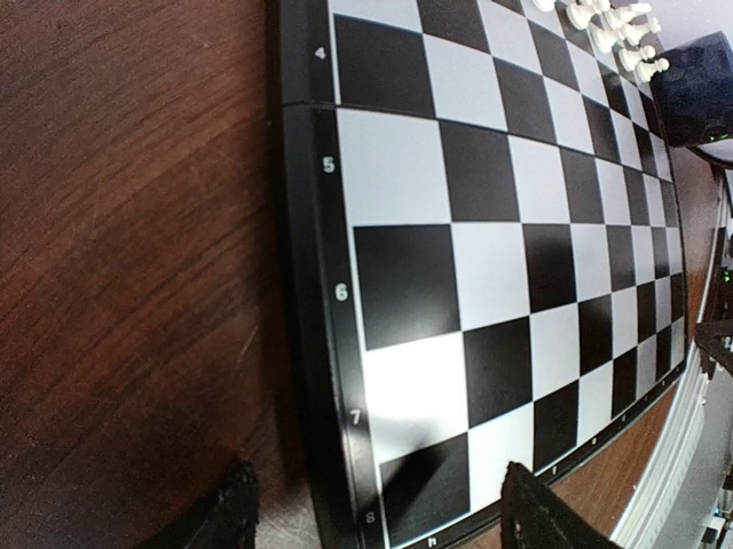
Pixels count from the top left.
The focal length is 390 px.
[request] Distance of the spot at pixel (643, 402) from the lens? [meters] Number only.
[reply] 0.18
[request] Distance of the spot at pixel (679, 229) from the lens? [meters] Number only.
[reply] 0.22
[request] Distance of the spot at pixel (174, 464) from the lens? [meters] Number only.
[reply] 0.08
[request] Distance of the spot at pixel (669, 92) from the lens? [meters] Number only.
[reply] 0.22
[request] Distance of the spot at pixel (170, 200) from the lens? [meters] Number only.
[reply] 0.09
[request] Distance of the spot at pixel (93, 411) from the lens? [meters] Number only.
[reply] 0.07
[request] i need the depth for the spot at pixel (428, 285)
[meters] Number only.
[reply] 0.10
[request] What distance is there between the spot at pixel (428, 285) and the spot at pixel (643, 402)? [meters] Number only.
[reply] 0.17
